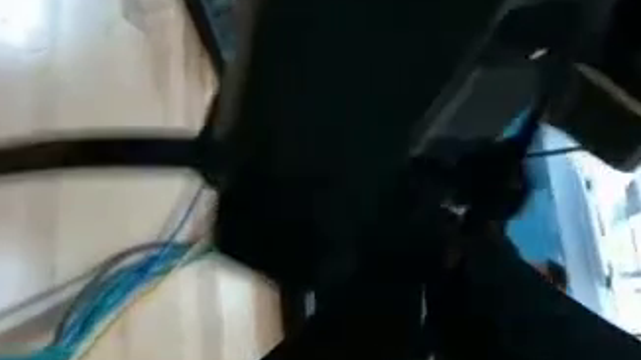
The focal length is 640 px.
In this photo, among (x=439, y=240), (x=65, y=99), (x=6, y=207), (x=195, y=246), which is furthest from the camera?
(x=195, y=246)

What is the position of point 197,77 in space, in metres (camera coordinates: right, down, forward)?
(-0.069, -0.059, 0.370)

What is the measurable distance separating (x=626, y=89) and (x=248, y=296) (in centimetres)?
30.6

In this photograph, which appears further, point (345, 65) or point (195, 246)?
point (195, 246)

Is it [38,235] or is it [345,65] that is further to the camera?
[38,235]

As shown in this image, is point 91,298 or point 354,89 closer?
point 354,89

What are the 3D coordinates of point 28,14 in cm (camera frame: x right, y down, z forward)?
(-10.3, -5.9, 23.2)

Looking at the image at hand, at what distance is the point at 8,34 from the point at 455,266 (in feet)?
0.635

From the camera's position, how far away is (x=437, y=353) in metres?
0.090

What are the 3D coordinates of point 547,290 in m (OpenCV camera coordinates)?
(0.026, 0.013, 0.073)

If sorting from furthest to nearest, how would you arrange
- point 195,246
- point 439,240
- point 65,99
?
point 195,246 → point 65,99 → point 439,240

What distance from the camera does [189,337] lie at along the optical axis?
1.059 feet

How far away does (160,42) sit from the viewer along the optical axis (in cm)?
33.1

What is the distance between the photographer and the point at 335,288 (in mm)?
80

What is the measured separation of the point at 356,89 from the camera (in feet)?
0.214

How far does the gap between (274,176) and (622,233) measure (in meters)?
3.517

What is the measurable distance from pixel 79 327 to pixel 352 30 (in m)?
0.208

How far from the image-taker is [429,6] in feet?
0.223

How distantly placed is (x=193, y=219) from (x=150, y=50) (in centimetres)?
8.9

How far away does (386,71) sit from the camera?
6.6 cm

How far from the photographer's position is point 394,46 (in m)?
0.066

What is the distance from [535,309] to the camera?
0.068 metres

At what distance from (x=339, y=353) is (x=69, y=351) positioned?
0.646 ft
